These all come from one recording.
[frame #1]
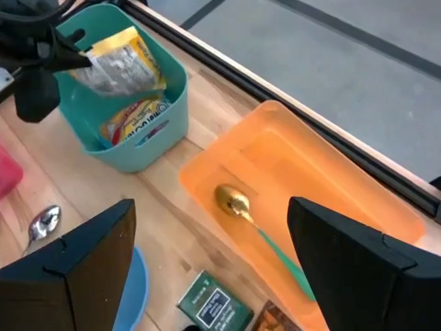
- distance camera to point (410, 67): 1542 mm.
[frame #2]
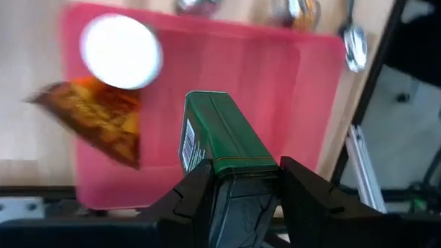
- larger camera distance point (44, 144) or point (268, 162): Point (44, 144).
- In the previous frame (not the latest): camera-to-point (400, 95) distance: 1478 mm.
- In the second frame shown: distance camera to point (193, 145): 128 mm.
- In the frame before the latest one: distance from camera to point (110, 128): 483 mm.
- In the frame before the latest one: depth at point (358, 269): 74 mm.
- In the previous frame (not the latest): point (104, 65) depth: 400 mm.
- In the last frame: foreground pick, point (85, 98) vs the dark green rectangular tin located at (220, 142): The dark green rectangular tin located at (220, 142).
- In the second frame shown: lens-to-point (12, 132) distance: 249 mm.
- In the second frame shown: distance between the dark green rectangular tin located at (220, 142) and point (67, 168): 253 mm.
